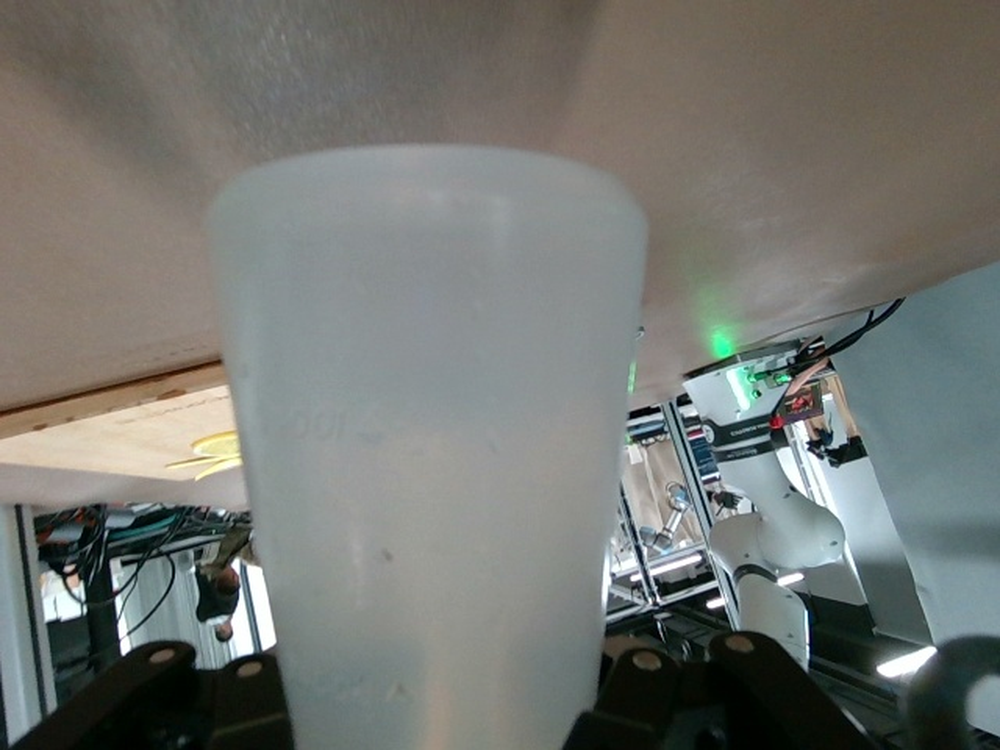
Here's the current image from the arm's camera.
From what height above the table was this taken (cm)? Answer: 12.1 centimeters
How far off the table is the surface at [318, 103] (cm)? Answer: 0.0 centimeters
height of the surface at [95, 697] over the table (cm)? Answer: 13.5 centimeters
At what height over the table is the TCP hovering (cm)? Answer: 14.5 centimeters
